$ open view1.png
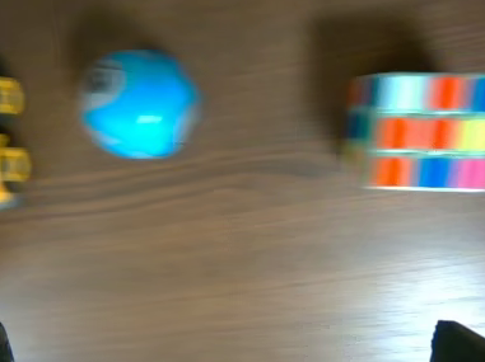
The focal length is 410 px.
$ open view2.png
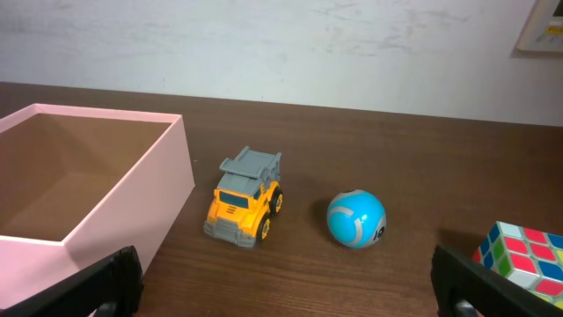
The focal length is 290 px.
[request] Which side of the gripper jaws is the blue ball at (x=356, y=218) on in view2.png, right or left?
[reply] Right.
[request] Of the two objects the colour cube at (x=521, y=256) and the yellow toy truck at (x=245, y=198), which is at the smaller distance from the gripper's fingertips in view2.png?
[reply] The yellow toy truck.
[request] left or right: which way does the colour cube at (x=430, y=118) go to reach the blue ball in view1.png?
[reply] Left.
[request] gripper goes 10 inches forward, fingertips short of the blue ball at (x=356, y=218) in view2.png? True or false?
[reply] False.
